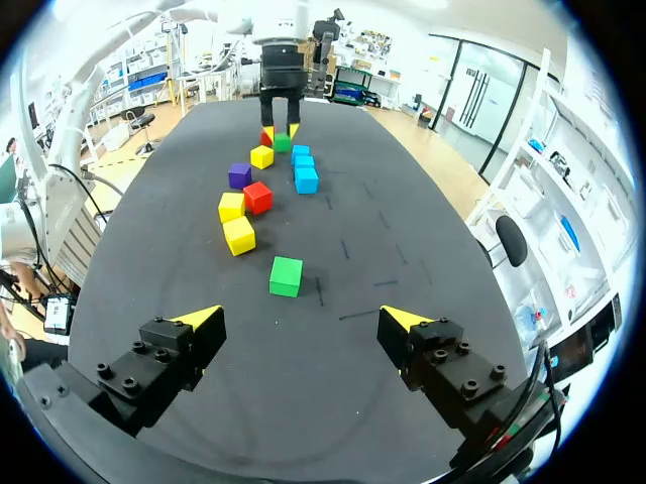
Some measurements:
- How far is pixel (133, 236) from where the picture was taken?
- 0.238 m
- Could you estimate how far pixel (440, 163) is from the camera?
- 2.352 m
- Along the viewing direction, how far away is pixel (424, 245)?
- 0.304 m
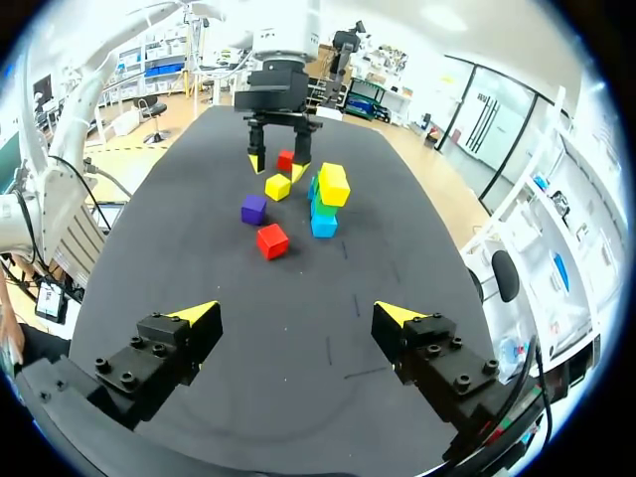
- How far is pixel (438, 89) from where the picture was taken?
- 3.200 m
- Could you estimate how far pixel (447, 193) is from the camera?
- 2.331 m
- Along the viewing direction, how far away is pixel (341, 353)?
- 0.210 m
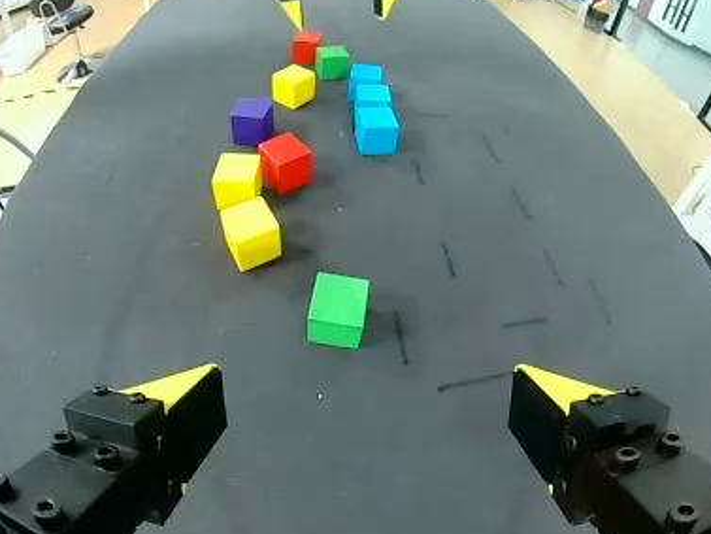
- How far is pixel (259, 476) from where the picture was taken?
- 0.184 m
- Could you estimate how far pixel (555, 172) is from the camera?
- 0.347 m
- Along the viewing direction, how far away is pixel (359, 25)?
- 0.512 m
